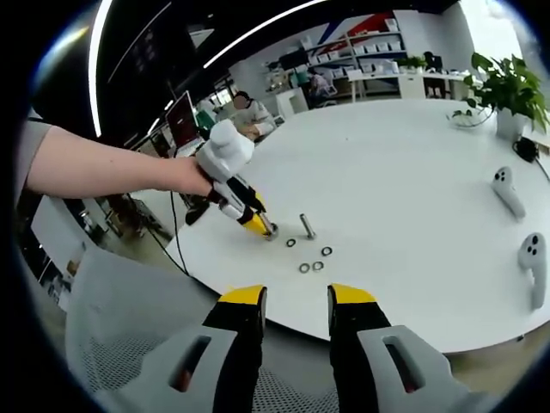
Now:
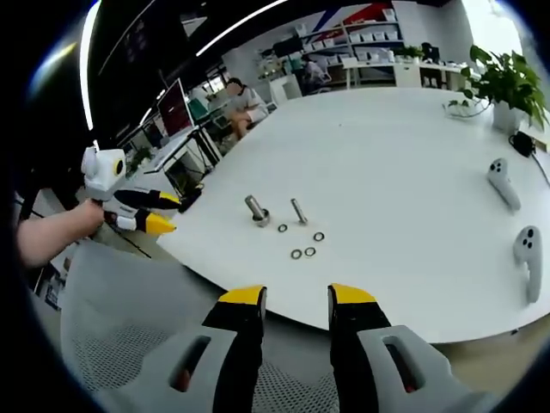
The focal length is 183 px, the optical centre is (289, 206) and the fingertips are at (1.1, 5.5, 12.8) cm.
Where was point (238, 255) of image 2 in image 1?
[246, 268]
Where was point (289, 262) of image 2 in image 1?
[296, 276]
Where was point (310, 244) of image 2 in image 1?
[318, 258]
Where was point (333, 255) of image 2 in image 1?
[340, 268]
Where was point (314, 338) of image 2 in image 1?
[316, 349]
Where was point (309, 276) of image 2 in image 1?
[316, 290]
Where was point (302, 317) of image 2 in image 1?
[306, 329]
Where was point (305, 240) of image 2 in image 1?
[313, 254]
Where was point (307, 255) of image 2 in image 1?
[315, 269]
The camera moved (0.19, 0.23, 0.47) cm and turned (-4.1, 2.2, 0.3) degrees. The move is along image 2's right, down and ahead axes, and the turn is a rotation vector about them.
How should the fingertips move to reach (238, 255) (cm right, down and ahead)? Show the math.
Match in image 1: (246, 268)
Lens distortion: small
Corrected for the turn = (246, 268) rotated by (4.1, -2.2, -0.3) degrees = (240, 254)
Shift in x = 240 − 238 = 2 px, too small to triangulate
Depth by eye ≈ 33.8 cm
Right of the camera ≈ -9.9 cm
Down from the camera ≈ 9.4 cm
From the fingertips = (right, down, depth) − fingertips = (-9.9, 9.4, 33.8) − (1.1, 5.5, 12.8) = (-11.0, 3.9, 21.0) cm
Between the fingers? no
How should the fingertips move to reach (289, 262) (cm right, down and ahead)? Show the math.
Match in image 1: (296, 276)
Lens distortion: small
Corrected for the turn = (296, 276) rotated by (4.1, -2.2, -0.3) degrees = (289, 261)
Shift in y = 261 − 262 = -1 px, too small to triangulate
Depth by eye ≈ 28.8 cm
Right of the camera ≈ 0.0 cm
Down from the camera ≈ 9.1 cm
From the fingertips = (right, down, depth) − fingertips = (0.0, 9.1, 28.8) − (1.1, 5.5, 12.8) = (-1.1, 3.6, 16.0) cm
Between the fingers? no
